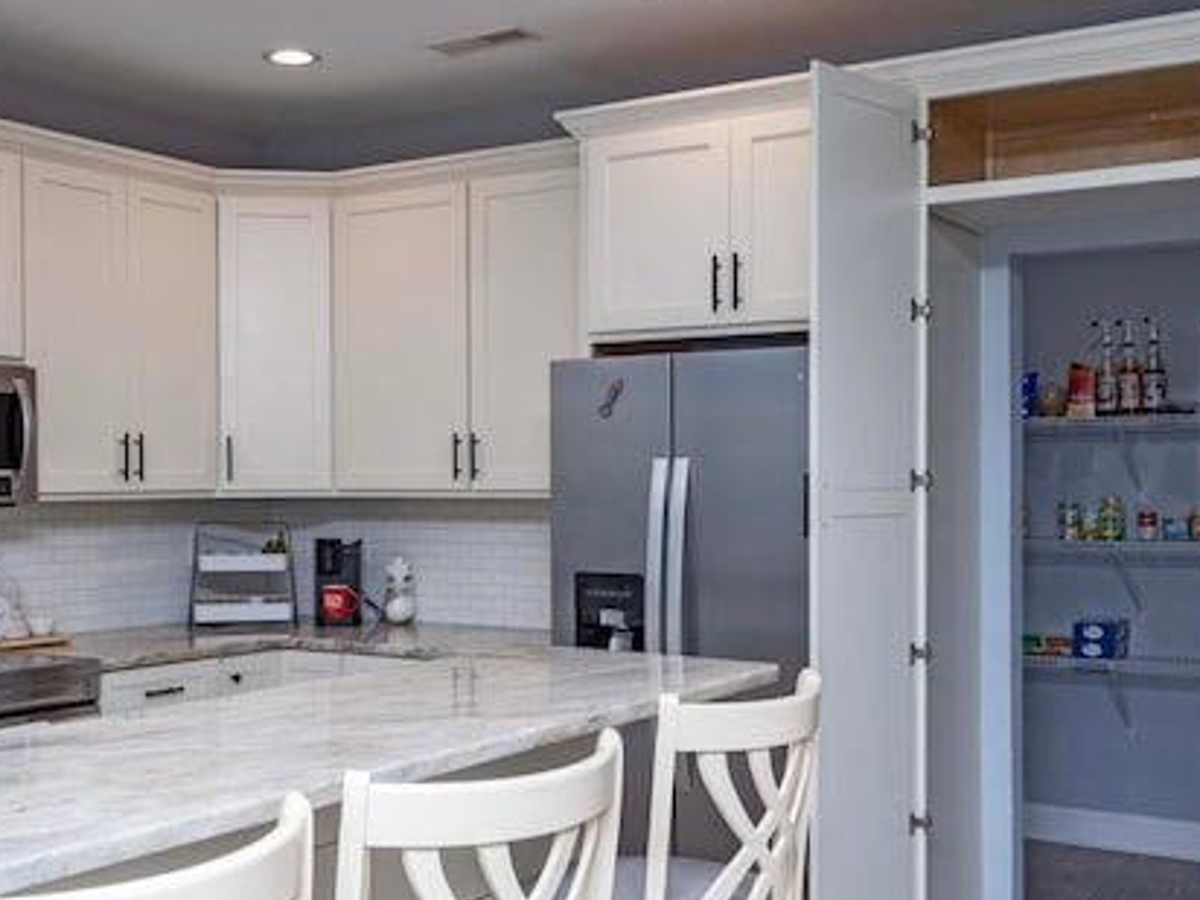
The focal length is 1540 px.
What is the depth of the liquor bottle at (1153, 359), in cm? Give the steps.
Endpoints: (1153, 316), (1153, 413)
Real size ≈ 34.5 cm
Apparent size = 413 - 316 = 97 px
Distance = focal length × real size / apparent size = 1540 × 34.5 / 97 = 547.7 cm
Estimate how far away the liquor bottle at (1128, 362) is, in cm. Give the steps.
Endpoints: (1127, 320), (1130, 414)
Real size ≈ 33.4 cm
Apparent size = √((1130 - 1127)² + (414 - 320)²) = 94 px
Distance = focal length × real size / apparent size = 1540 × 33.4 / 94 = 547.2 cm
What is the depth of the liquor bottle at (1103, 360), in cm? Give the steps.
Endpoints: (1101, 318), (1107, 415)
Real size ≈ 34.7 cm
Apparent size = √((1107 - 1101)² + (415 - 318)²) = 97 px
Distance = focal length × real size / apparent size = 1540 × 34.7 / 97 = 550.9 cm
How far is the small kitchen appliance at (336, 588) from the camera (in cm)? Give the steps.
Endpoints: (339, 537), (339, 627)
Real size ≈ 30.9 cm
Apparent size = 627 - 537 = 90 px
Distance = focal length × real size / apparent size = 1540 × 30.9 / 90 = 528.7 cm
